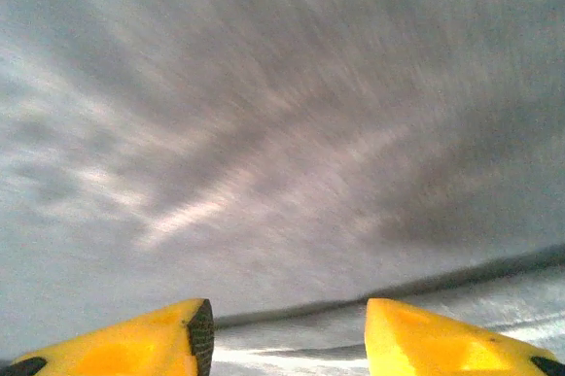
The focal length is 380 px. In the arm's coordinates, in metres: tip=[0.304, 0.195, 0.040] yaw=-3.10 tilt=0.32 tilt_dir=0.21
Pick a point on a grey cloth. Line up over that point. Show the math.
Grey cloth: at (267, 130)
Spot straight below the gripper: (315, 250)
Error right in the picture ≈ -0.013 m
Error up in the picture ≈ 0.038 m
Picture right, in the arm's axes = (cos(yaw), sin(yaw)) = (cos(-3.10), sin(-3.10)) = (-0.999, -0.042)
Picture up, in the arm's axes = (-sin(yaw), cos(yaw)) = (0.042, -0.999)
Move = error right · picture right + error up · picture up = -0.013 · (-0.999, -0.042) + 0.038 · (0.042, -0.999) = (0.015, -0.037) m
New position = tip + move = (0.304, 0.195) + (0.015, -0.037) = (0.319, 0.158) m
Length of the move = √(0.015² + (-0.037)²) = 0.040 m
Lined up before the move (within 0.02 m)? 0.040 ≥ 0.02, so no
